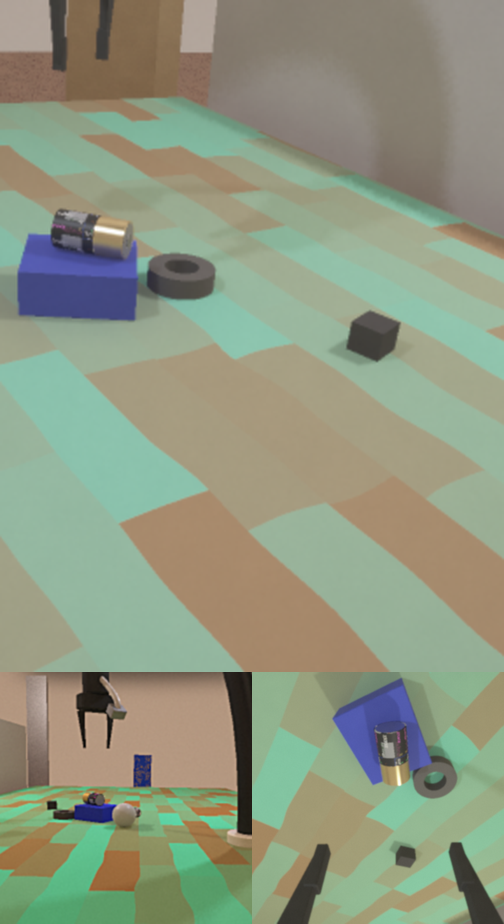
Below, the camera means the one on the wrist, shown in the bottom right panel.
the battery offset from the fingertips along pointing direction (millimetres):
119
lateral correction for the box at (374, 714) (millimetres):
left: 15
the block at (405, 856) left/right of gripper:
right
